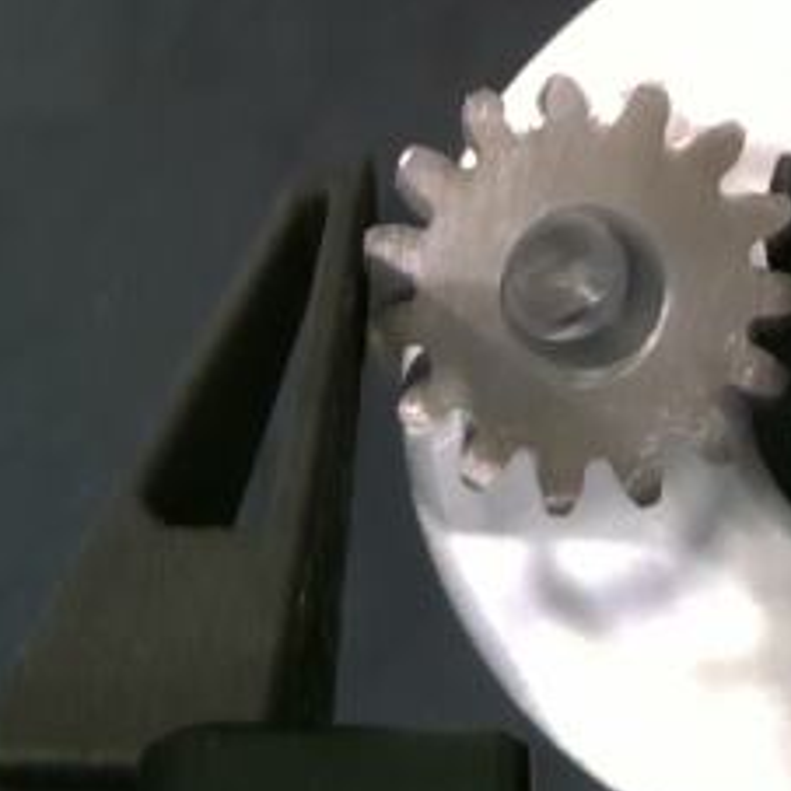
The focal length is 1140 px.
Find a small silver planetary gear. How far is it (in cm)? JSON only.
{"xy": [579, 288], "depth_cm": 11.0}
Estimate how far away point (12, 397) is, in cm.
16.6
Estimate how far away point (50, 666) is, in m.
0.068
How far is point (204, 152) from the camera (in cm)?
16.4
